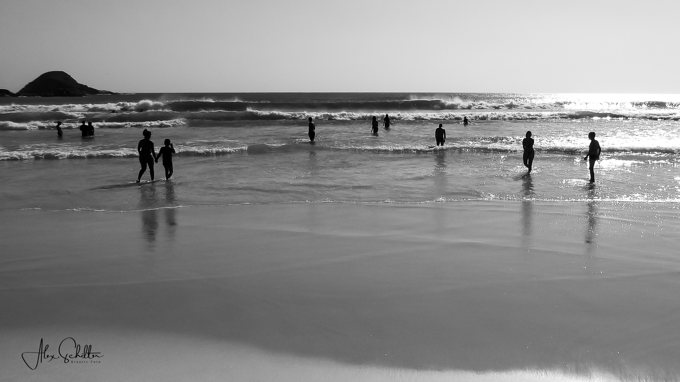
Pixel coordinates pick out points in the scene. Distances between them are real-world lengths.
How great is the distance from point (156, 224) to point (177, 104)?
45.9 meters

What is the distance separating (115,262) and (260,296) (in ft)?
7.71

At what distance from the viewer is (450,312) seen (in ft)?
14.6

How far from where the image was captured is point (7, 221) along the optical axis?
322 inches

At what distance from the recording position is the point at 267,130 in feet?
97.6

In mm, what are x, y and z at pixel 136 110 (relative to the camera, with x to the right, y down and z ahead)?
(-19776, -7852, 44125)

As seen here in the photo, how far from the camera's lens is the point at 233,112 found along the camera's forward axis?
136 feet

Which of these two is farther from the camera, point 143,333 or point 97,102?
point 97,102

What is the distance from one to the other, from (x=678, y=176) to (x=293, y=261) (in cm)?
1271

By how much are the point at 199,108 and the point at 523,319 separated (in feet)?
162

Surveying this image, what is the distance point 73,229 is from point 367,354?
6218 mm

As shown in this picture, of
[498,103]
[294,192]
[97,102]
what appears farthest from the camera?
[97,102]

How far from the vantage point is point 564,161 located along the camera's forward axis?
54.7ft

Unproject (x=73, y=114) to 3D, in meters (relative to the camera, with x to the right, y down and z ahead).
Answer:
(-23.48, -6.80, 40.12)

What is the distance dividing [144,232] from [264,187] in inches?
177

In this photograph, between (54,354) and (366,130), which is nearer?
(54,354)

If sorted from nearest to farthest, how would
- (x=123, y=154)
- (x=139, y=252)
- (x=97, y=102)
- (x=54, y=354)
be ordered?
(x=54, y=354) → (x=139, y=252) → (x=123, y=154) → (x=97, y=102)

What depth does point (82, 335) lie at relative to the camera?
13.4 feet

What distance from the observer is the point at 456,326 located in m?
4.19

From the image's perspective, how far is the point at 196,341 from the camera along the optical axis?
3938 millimetres

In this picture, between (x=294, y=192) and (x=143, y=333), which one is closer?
(x=143, y=333)

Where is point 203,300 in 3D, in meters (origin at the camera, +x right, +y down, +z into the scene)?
(-1.42, 1.14, 4.75)

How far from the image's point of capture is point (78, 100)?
260 feet
